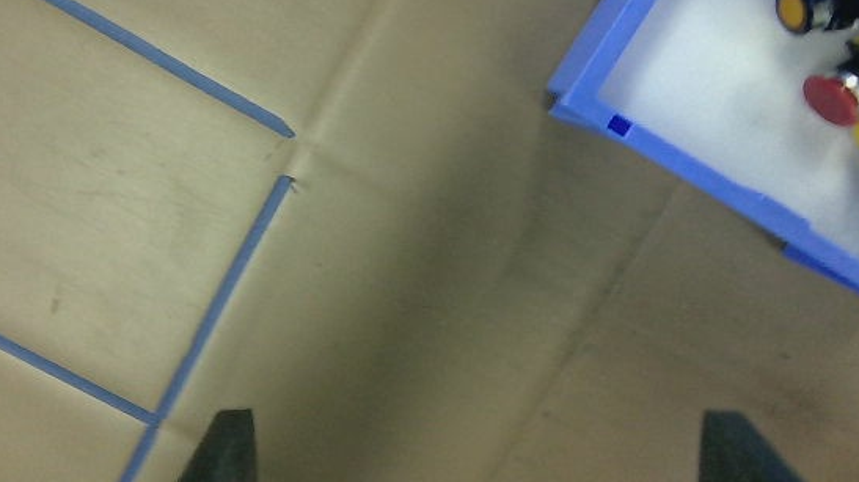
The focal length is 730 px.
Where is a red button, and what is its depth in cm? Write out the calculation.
Position in the image: (828, 98)
Endpoints: (809, 77), (855, 123)
Apparent size = sqrt((855 - 809)^2 + (123 - 77)^2) = 65 px
Real size ≈ 3.9 cm
Depth = focal length * real size / apparent size = 730 * 3.9 / 65 = 43.8 cm
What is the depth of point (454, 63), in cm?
48.9
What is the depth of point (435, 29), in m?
0.485
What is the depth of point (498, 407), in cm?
52.8
